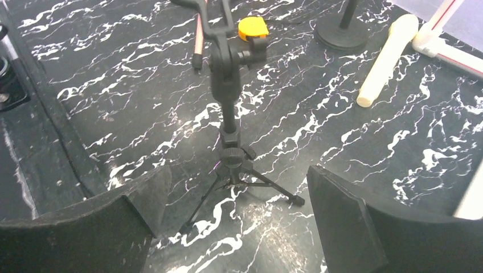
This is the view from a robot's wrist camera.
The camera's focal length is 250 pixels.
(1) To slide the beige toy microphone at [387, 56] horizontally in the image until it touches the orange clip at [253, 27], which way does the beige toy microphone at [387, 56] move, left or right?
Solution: left
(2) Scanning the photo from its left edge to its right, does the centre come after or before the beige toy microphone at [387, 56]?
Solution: before
